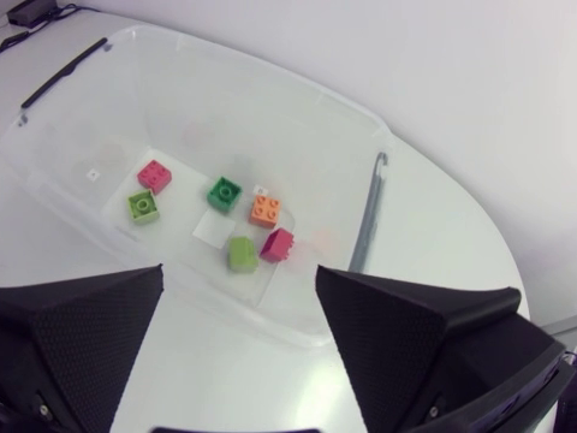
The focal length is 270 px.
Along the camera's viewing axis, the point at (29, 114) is 13.1 centimetres out.
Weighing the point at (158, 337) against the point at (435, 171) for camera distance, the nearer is the point at (158, 337).
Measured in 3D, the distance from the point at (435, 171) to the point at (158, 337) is 54.2 centimetres.
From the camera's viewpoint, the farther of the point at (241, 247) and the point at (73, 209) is the point at (241, 247).
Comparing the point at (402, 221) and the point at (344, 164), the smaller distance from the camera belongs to the point at (344, 164).
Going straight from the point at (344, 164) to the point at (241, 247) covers 13.9 centimetres.
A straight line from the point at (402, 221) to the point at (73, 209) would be 41.8 centimetres long.
